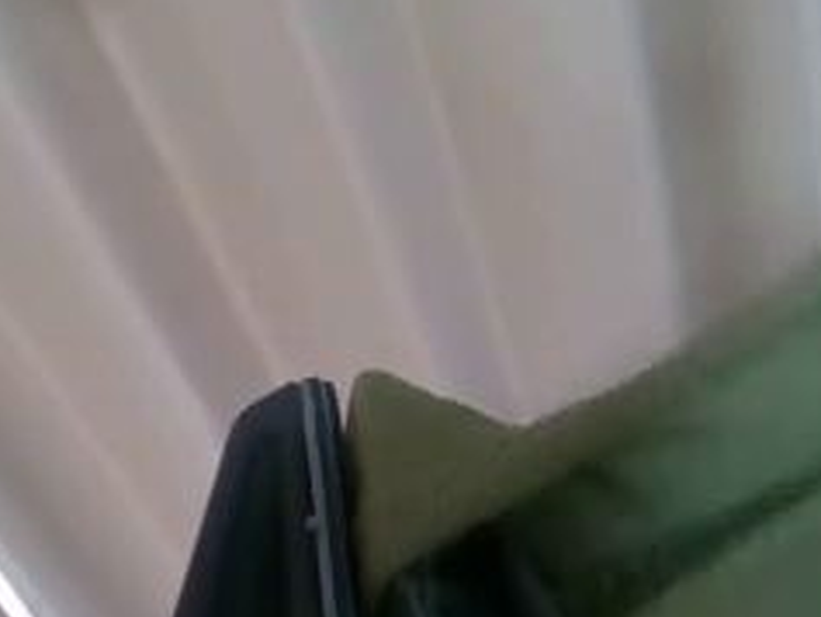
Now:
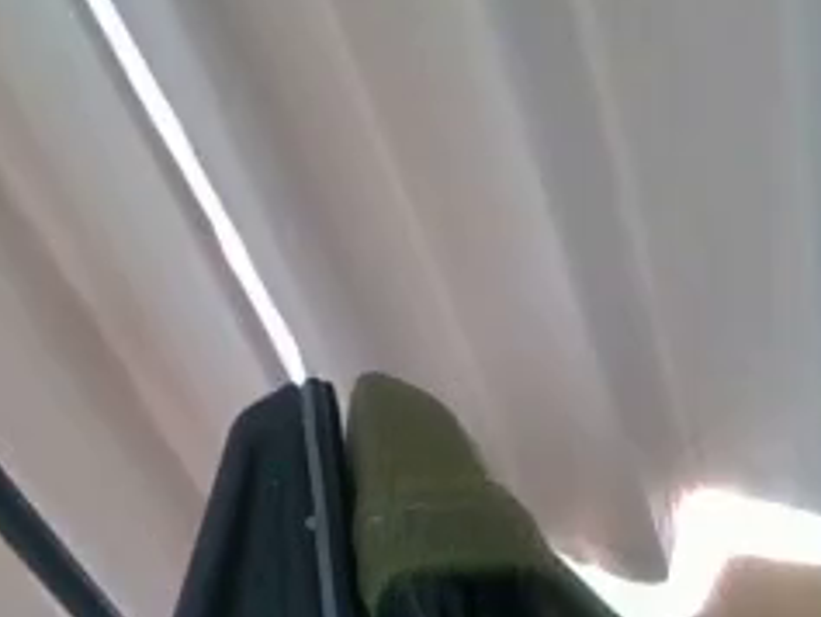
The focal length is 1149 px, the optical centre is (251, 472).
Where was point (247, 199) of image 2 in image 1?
out of view
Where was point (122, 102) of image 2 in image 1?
out of view
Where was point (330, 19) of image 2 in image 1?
out of view
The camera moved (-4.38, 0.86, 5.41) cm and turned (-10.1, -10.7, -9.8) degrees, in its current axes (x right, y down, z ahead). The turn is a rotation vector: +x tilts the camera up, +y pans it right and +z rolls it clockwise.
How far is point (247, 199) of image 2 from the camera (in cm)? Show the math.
Match in image 1: out of view, so can't triangulate
Depth ~ 72.7 cm
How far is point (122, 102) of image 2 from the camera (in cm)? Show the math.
Match in image 1: out of view, so can't triangulate
Depth ~ 66.5 cm
